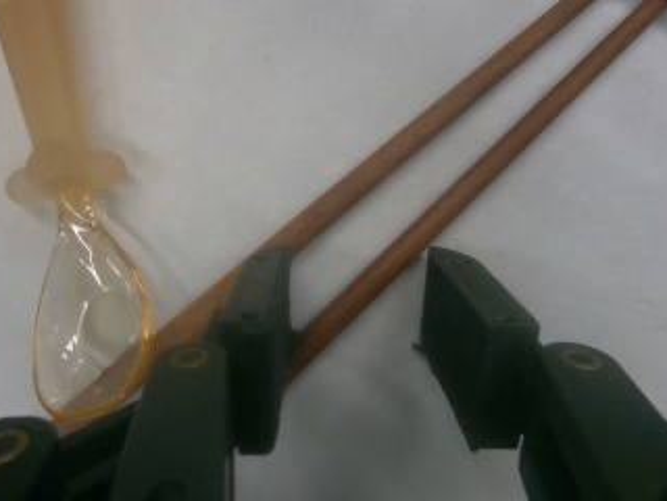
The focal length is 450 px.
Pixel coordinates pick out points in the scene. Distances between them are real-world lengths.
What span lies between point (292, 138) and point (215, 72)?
0.03m

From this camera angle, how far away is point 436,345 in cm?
8.7

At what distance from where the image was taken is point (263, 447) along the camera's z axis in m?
0.07

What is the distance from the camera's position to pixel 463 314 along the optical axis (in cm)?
7.7

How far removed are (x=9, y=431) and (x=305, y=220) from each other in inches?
2.85

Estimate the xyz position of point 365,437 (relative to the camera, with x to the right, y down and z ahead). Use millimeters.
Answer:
(8, 45, 110)

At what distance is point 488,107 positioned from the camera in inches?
4.48

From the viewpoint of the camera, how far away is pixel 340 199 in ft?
0.37

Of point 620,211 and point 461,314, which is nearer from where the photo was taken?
point 461,314

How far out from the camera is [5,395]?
0.11 metres

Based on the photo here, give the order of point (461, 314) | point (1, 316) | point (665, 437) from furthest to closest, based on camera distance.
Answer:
point (1, 316), point (461, 314), point (665, 437)

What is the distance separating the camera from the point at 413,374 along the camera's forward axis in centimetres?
11.1

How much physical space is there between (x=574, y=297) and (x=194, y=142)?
0.10m

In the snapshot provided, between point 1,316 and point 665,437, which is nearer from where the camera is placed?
point 665,437

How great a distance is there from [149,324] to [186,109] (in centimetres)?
5.4

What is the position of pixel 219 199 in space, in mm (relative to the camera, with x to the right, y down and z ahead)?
(-28, -13, 112)

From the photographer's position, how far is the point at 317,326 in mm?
110
